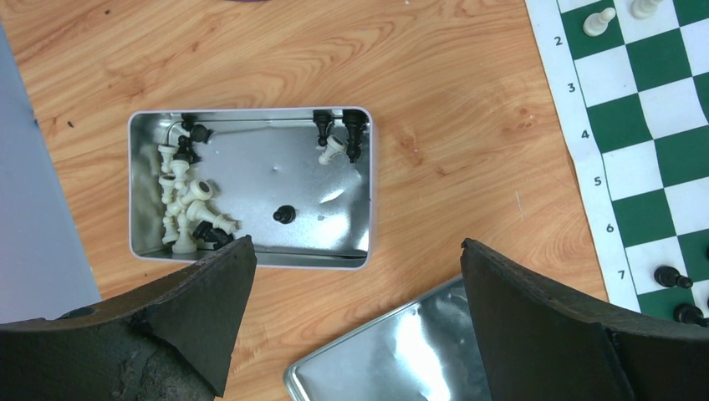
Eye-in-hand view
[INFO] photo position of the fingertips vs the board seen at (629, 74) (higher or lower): Lower
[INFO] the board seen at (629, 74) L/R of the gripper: Right
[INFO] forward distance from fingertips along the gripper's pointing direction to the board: 16 centimetres
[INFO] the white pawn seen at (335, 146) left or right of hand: Left
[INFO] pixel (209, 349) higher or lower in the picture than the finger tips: Lower
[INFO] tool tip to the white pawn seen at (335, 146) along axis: 14 centimetres
